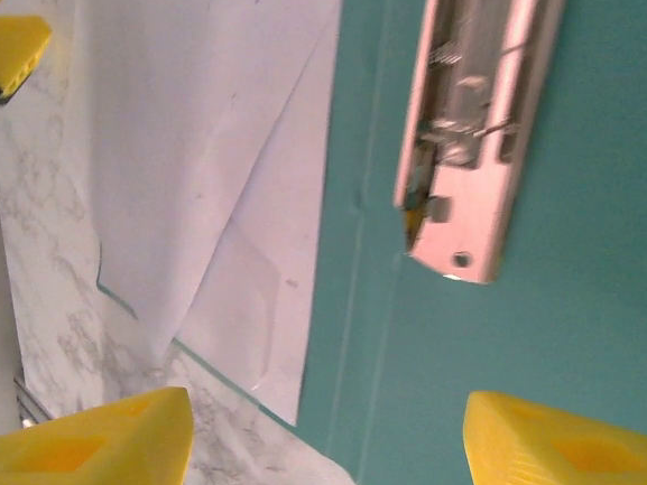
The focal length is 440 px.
[INFO] pixel (231, 339) / the fastener at (479, 124) distance: 17 centimeters.
[INFO] camera range to the fastener at (479, 124): 13 centimeters.
[INFO] range to pixel (25, 454): 7 centimeters.
